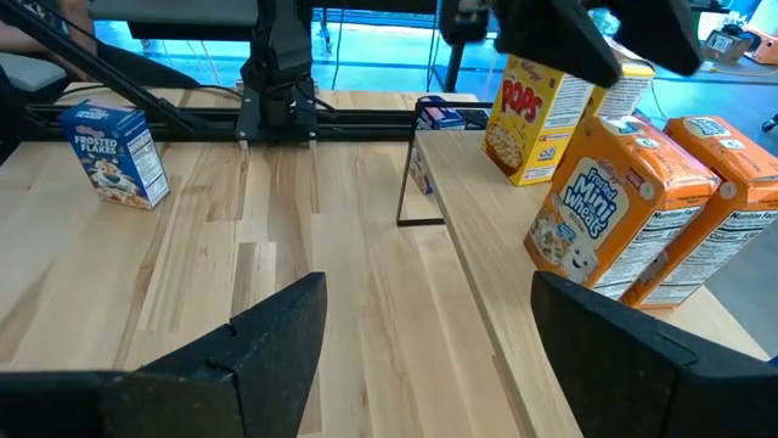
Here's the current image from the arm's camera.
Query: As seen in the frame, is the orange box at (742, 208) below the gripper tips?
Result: no
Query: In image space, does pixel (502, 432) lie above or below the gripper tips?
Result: below
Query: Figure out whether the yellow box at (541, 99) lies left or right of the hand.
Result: right
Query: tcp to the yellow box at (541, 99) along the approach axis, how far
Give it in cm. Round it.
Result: 25cm
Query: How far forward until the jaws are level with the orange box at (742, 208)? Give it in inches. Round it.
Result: 4in
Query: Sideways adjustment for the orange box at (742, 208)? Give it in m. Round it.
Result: 0.18m right
